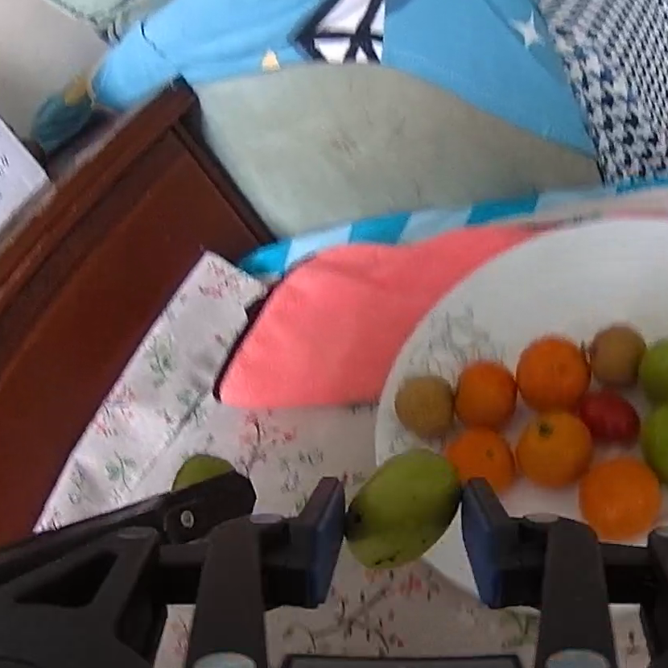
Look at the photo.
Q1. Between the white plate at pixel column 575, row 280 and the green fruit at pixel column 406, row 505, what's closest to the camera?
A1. the green fruit

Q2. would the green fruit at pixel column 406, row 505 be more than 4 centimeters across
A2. no

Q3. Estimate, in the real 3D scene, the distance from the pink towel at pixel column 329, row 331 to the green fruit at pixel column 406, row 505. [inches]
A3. It's about 9.4 inches.

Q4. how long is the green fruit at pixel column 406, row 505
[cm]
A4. About 3.0 centimeters.

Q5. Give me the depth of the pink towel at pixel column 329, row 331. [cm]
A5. Roughly 35.7 centimeters from the viewpoint.

